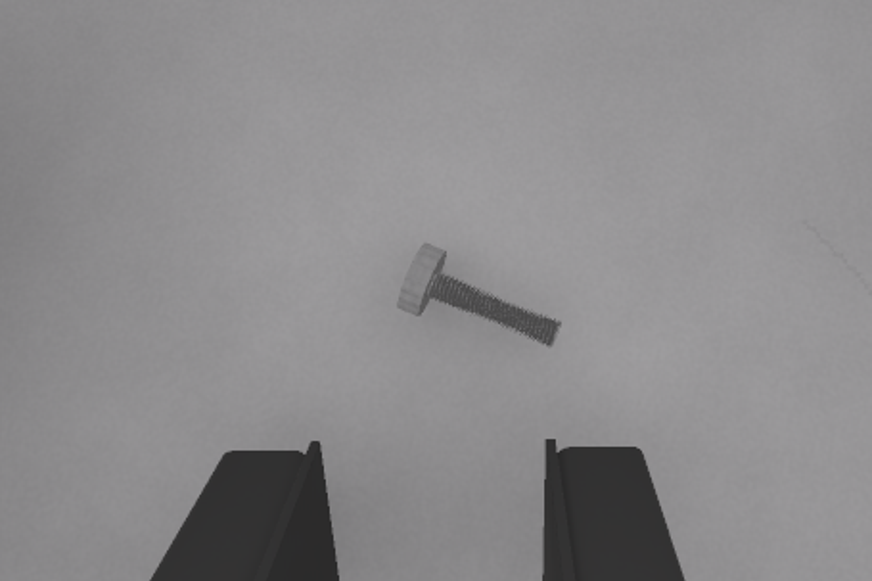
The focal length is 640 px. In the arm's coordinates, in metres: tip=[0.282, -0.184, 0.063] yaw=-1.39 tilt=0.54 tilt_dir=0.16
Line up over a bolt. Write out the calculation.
Bolt: at (464, 298)
Going straight down, the gripper lands at: (441, 502)
Offset right in the picture ≈ 0.004 m
Offset up in the picture ≈ 0.027 m
Picture right, in the arm's axes = (cos(yaw), sin(yaw)) = (cos(-1.39), sin(-1.39)) = (0.180, -0.984)
Picture up, in the arm's axes = (-sin(yaw), cos(yaw)) = (0.984, 0.180)
Move = offset right × picture right + offset up × picture up = 0.004 × (0.180, -0.984) + 0.027 × (0.984, 0.180) = (0.027, 0.001) m
Target = tip + move = (0.282, -0.184) + (0.027, 0.001) = (0.309, -0.183) m
Distance to move = √(0.027² + 0.001²) = 0.027 m
Lined up to begin with (within 0.02 m)? 0.027 ≥ 0.02, so no
